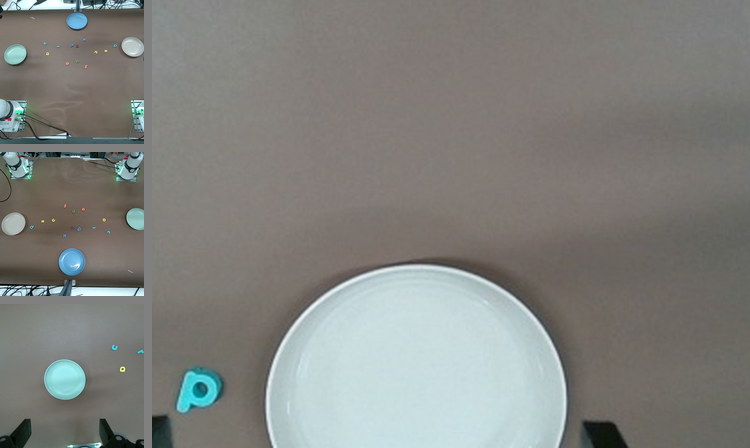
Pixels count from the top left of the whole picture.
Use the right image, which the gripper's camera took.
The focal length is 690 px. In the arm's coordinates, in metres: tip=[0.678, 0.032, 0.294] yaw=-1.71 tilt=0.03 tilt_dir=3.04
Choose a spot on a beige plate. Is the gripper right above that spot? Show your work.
Beige plate: at (419, 400)
Where the gripper would land: (406, 212)
Gap right in the image ~ 0.006 m
Gap up in the image ~ -0.131 m
Image right, in the arm's axes = (cos(yaw), sin(yaw)) = (cos(-1.71), sin(-1.71)) = (-0.139, -0.990)
Image up, in the arm's axes = (-sin(yaw), cos(yaw)) = (0.990, -0.139)
Move = gap right * image right + gap up * image up = 0.006 * (-0.139, -0.990) + (-0.131) * (0.990, -0.139) = (-0.131, 0.012) m
Goal = tip + move = (0.678, 0.032) + (-0.131, 0.012) = (0.547, 0.044) m
Length of the move = sqrt((-0.131)**2 + 0.012**2) = 0.132 m
Lined up (within 0.02 m)? 0.132 >= 0.02, so no
